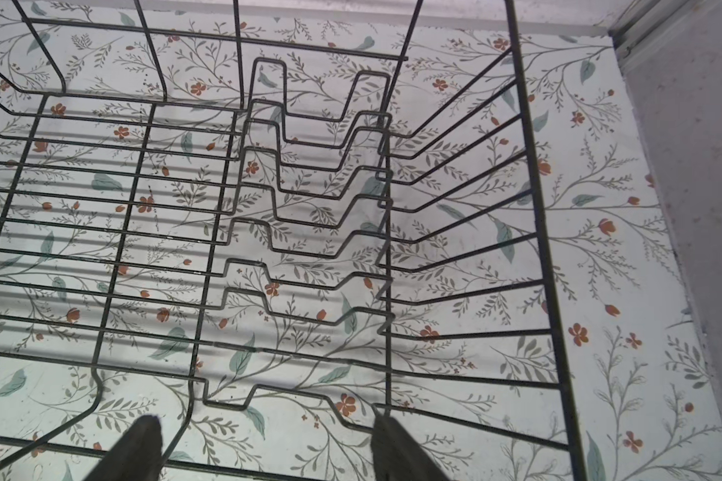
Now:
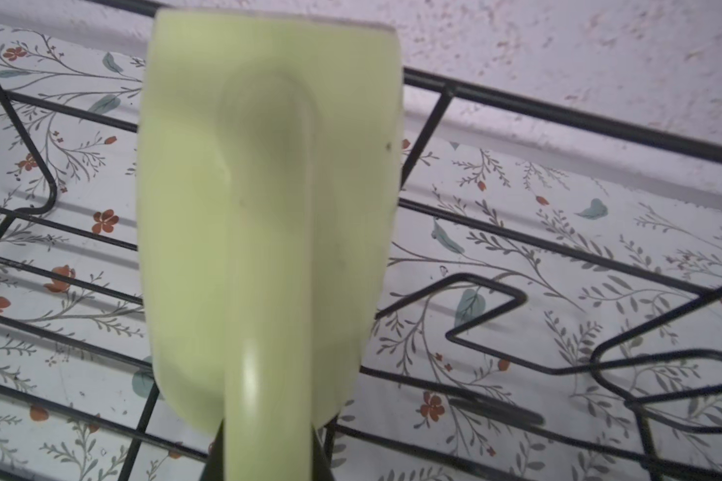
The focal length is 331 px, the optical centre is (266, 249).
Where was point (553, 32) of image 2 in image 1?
out of view
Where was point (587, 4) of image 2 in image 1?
out of view
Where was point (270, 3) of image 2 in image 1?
out of view
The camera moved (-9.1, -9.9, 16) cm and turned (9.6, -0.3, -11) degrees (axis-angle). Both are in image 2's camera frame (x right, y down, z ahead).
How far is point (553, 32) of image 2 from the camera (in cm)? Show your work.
Match in image 1: out of view, so can't triangulate
Estimated depth ≈ 22.9 cm
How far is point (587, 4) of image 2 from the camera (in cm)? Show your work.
Match in image 1: out of view, so can't triangulate
Estimated depth ≈ 21.3 cm
